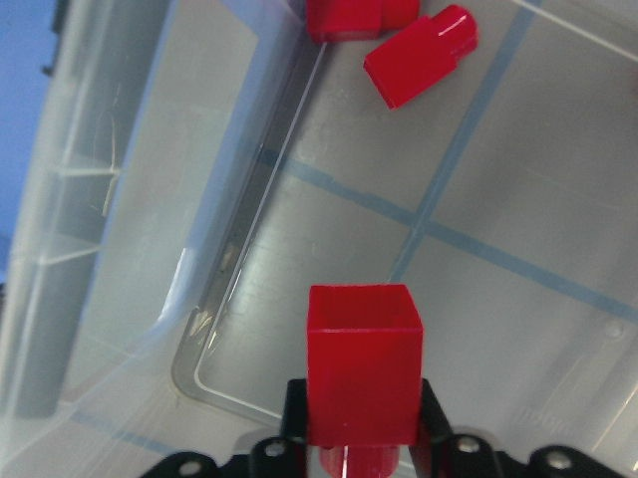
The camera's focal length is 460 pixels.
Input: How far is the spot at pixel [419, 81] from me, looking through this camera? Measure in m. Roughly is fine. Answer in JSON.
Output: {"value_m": 0.24}
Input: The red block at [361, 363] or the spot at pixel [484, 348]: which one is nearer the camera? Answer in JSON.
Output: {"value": "red block at [361, 363]"}
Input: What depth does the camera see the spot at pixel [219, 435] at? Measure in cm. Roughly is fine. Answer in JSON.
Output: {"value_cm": 33}
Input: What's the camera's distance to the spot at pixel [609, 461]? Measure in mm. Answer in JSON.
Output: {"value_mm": 328}
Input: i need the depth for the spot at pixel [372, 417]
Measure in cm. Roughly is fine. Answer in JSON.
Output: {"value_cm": 13}
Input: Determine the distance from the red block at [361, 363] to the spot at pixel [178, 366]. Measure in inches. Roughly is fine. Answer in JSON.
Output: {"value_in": 9}
